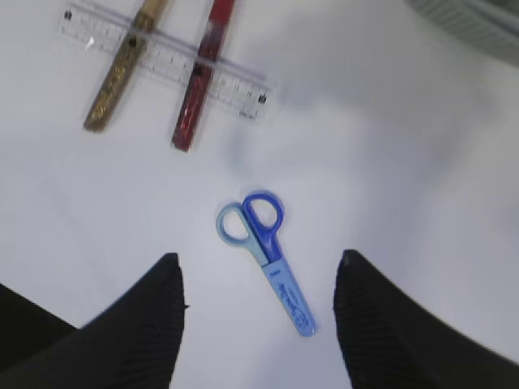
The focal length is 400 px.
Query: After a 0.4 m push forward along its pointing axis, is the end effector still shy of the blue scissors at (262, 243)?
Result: No.
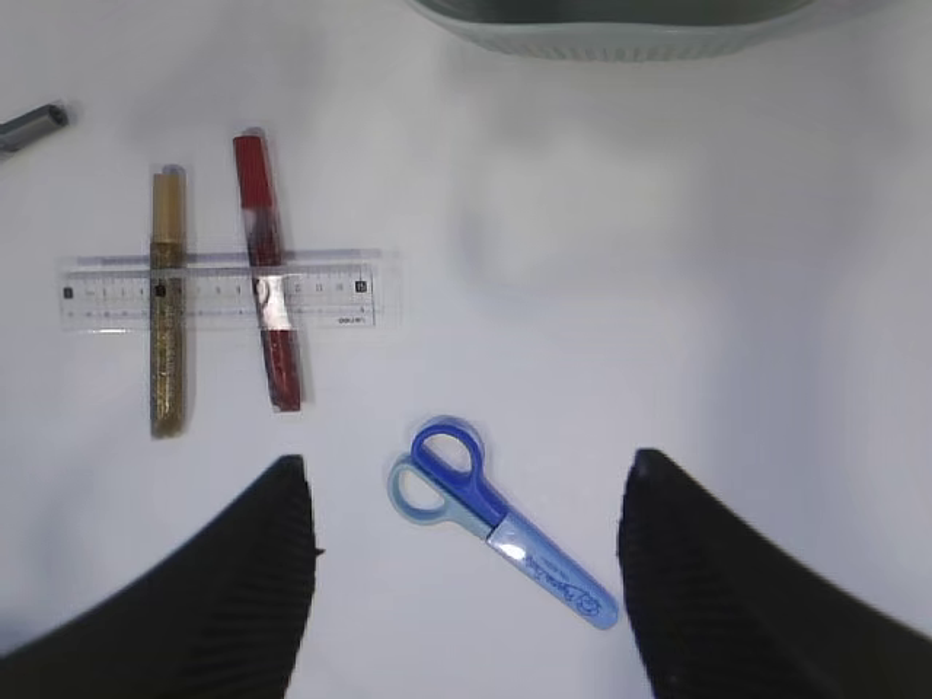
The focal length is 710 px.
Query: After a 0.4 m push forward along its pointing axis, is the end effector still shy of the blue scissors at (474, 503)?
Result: No.
